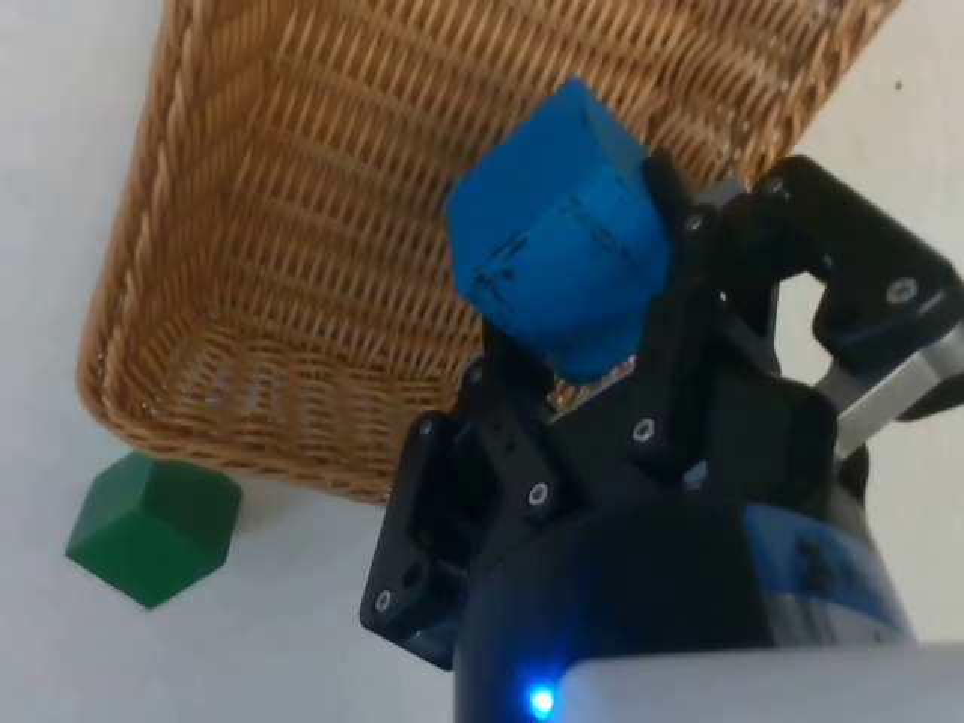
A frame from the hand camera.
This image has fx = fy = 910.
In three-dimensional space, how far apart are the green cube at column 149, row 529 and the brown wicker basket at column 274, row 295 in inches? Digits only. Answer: 4.7
